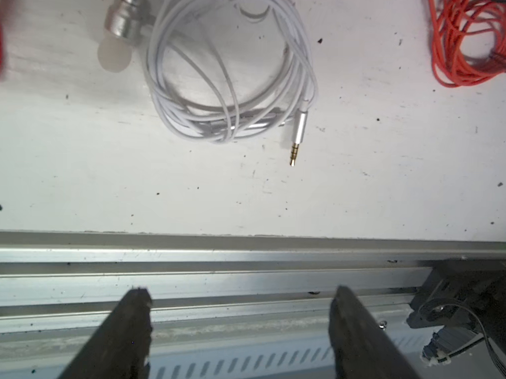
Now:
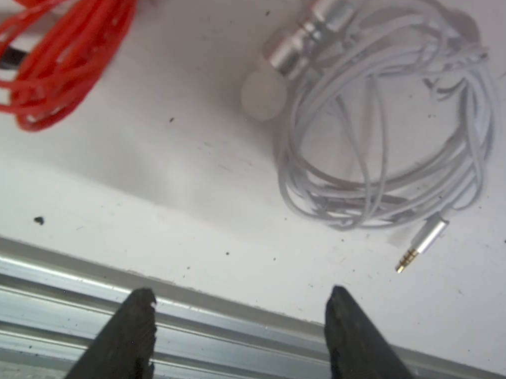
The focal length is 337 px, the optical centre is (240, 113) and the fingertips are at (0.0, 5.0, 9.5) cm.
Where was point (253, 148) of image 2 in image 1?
[138, 101]
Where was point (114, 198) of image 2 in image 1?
[49, 172]
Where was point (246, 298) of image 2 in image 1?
[191, 229]
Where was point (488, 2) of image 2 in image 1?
out of view
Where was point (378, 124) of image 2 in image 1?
[220, 55]
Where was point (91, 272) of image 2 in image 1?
[56, 241]
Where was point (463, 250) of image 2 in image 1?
[347, 136]
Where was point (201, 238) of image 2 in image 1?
[131, 187]
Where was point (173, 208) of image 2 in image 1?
[98, 167]
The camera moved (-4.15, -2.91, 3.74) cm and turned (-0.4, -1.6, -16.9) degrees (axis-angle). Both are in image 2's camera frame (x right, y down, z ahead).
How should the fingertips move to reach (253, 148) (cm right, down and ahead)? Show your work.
Match in image 1: (138, 101)
Lens distortion: small
With the camera's turn undone = (138, 101) rotated by (0.4, 1.6, 16.9) degrees = (156, 71)
Shift in x = 156 - 253 = -97 px
Pixels from centre = 156 - 240 = -84 px
Depth = (focal length * move right - pixels from centre * move ahead) / shift = (337 * (-4.15) - (-84) * 3.74) / (-97) = (-1398.55 - (-314.16)) / (-97) = -1084.39 / (-97) = 11.2 cm
Right of the camera = (x - centre x) * depth / focal length = (253 - 240) * 11.2 / 337 = 0.4 cm
Down from the camera = (y - centre y) * depth / focal length = (148 - 113) * 11.2 / 337 = 1.2 cm
From the fingertips = (right, down, depth) - fingertips = (0.4, 1.2, 11.2) - (0.0, 5.0, 9.5) = (0.4, -3.8, 1.7) cm
If I closed now, would that point be between the fingertips? no
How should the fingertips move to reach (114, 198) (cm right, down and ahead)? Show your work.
Match in image 1: (49, 172)
Lens distortion: small
With the camera's turn undone = (49, 172) rotated by (0.4, 1.6, 16.9) degrees = (53, 113)
Shift in y = 113 - 198 = -85 px
Pixels from centre = 113 - 113 = 0 px
Depth = (focal length * move down - pixels from centre * move ahead) / shift = (337 * (-2.91) - 0 * 3.74) / (-85) = (-980.67 - 0) / (-85) = -980.67 / (-85) = 11.5 cm
Right of the camera ~ -4.3 cm
Down from the camera ~ 2.7 cm
From the fingertips = (right, down, depth) - fingertips = (-4.3, 2.7, 11.5) - (0.0, 5.0, 9.5) = (-4.3, -2.3, 2.0) cm
If I closed now, would that point be between the fingertips? no
